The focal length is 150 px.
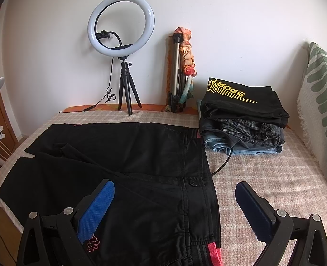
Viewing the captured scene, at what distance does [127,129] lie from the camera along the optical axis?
45.1cm

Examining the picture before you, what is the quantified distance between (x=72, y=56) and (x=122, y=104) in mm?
396

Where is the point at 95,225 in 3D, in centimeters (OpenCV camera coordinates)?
(-4.3, 5.5, 6.9)

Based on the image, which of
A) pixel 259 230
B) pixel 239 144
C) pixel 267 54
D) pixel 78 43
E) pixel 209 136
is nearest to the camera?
pixel 259 230

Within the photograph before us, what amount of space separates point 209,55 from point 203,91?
0.155 meters

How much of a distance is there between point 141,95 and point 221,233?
58.8 centimetres

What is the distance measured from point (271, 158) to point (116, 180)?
0.392 m

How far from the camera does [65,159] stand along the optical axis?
0.287 meters

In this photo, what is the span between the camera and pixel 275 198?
21.6 centimetres

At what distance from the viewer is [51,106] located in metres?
0.788

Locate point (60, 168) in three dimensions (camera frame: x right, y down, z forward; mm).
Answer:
(-242, 80, 273)

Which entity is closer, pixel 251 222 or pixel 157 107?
pixel 251 222

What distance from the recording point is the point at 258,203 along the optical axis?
0.066 m

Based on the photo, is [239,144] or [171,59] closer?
[239,144]

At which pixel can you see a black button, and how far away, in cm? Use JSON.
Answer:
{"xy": [192, 182], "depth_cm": 26.3}

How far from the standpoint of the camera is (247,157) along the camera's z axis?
33.1 centimetres

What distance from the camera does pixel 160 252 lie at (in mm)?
160

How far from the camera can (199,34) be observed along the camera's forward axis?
440 mm
